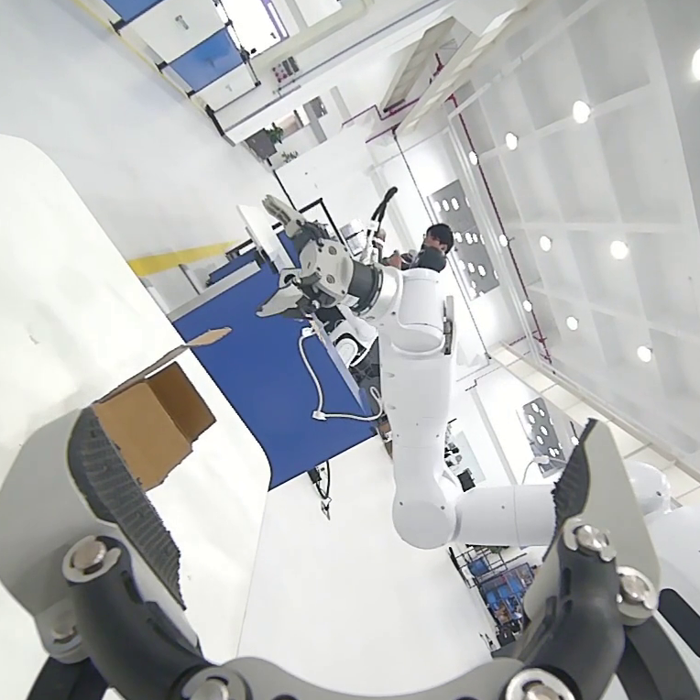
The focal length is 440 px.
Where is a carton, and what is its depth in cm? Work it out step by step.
Position in the image: (154, 429)
Edges: (131, 380), (182, 460)
Size in pixels = sqrt((182 - 131)^2 + (460 - 380)^2) = 95 px
Physical size: about 7.5 cm
Distance = focal length * physical size / size in pixels = 440 * 7.5 / 95 = 34.7 cm
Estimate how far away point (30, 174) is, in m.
0.518
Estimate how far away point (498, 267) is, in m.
6.484
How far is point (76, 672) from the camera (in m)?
0.077
